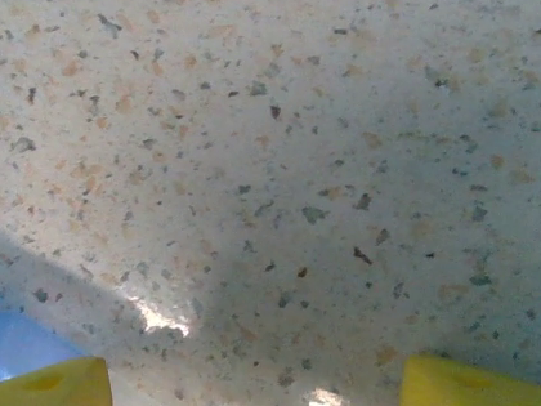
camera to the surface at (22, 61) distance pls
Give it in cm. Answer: 11.5
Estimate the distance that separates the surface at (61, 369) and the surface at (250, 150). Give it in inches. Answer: 2.1
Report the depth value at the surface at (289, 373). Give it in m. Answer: 0.103
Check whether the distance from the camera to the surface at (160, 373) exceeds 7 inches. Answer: No
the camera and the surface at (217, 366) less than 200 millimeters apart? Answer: Yes
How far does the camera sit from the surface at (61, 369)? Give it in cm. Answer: 8.2
